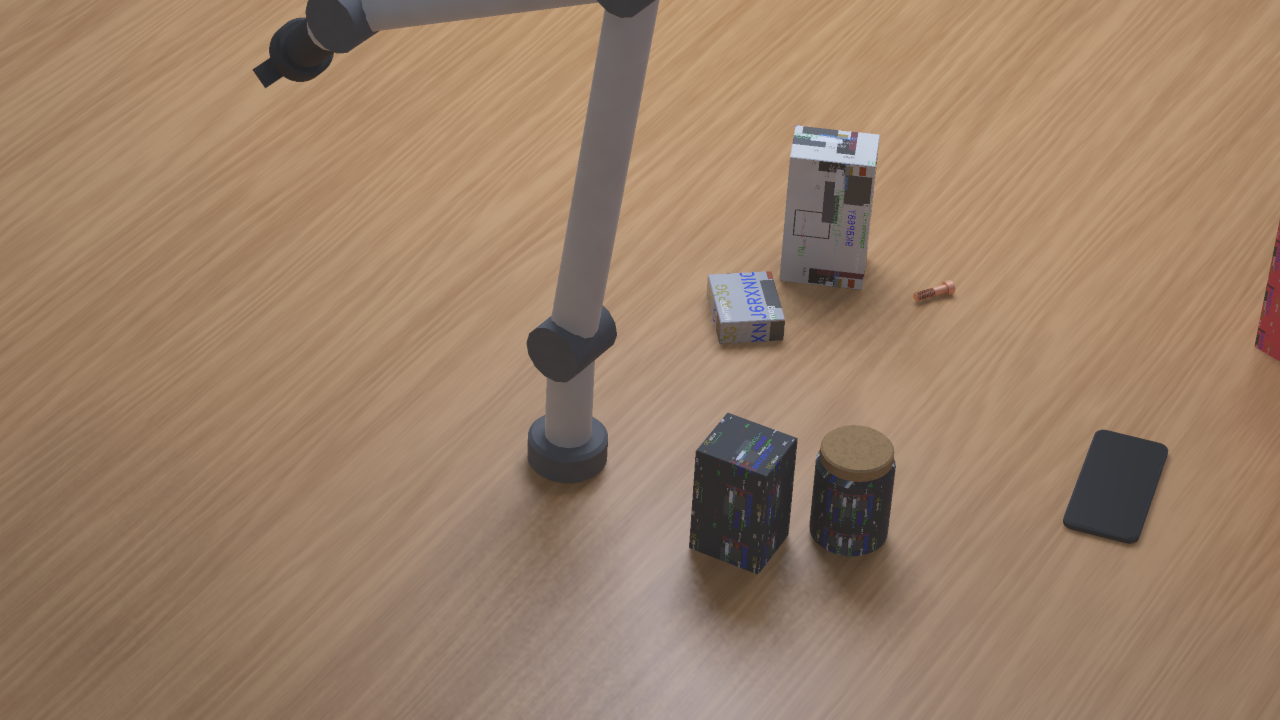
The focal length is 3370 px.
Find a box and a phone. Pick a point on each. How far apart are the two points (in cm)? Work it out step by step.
Box: pixel (745, 307), depth ≈ 355.1 cm
Phone: pixel (1115, 486), depth ≈ 338.1 cm
Gap across the image ≈ 40.9 cm
Depth gap = 355.1 - 338.1 = 17.0 cm
Straight-line distance = √(gap across the image² + depth gap²) = √(40.9² + 17.0²) = 44.3 cm
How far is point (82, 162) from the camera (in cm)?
375.4
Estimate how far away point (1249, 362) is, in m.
3.562
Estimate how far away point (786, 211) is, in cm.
358.0
